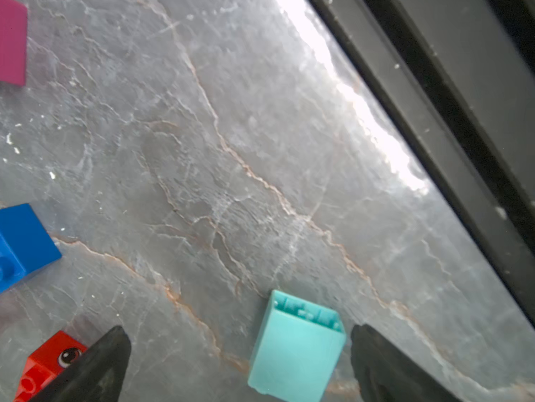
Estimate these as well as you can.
Do I correct left or right to get aligned with the blue brick @ (1,250)? Reply in plain English.

The lateral correction needed for the blue brick @ (1,250) is to the left.

Do I correct left or right to get aligned with the red eyed brick @ (49,357)? Reply in plain English.

The lateral correction needed for the red eyed brick @ (49,357) is to the left.

What distance along the pointing axis separates the jaws from the red eyed brick @ (49,357)? Reply in plain English.

The gripper's remaining advance to be level with the red eyed brick @ (49,357) is 14 mm.

Tell me the up/down offset of the blue brick @ (1,250) relative to the end effector's line of sight in the wrist image. Reply in plain English.

The up/down offset of the blue brick @ (1,250) from the tool axis, in the end effector's frame, is 19 mm up.

Distance from the jaw tips to the blue brick @ (1,250) along the approach axis? Reply in plain English.

Looking down the gripper's axis, the fingertips are behind the blue brick @ (1,250) by 26 mm.

